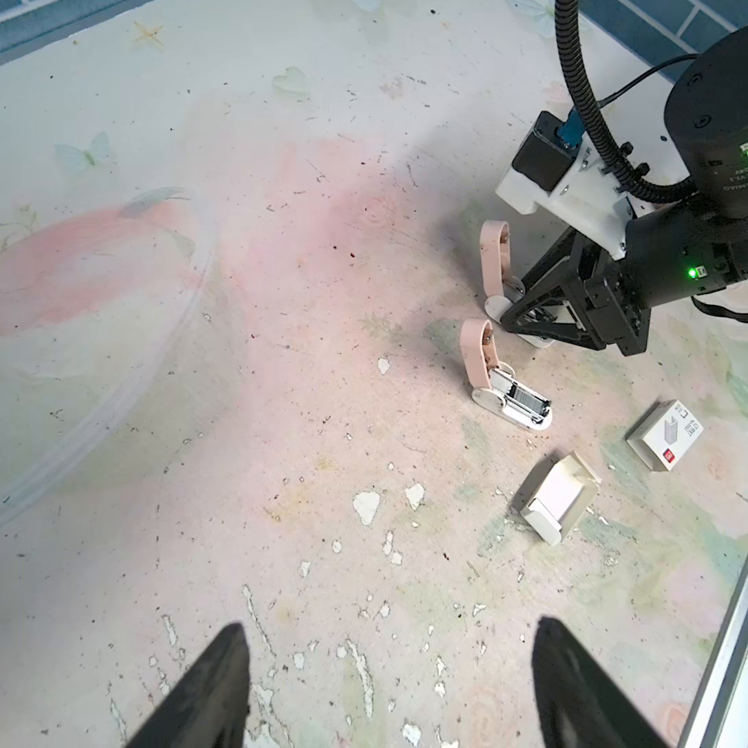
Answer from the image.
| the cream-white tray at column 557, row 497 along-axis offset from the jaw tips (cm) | 20.6 |
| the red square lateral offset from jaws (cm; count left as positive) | -22.4 |
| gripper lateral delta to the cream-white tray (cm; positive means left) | -12.8 |
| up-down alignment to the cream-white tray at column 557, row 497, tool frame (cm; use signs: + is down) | 14.4 |
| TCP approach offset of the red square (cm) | 24.5 |
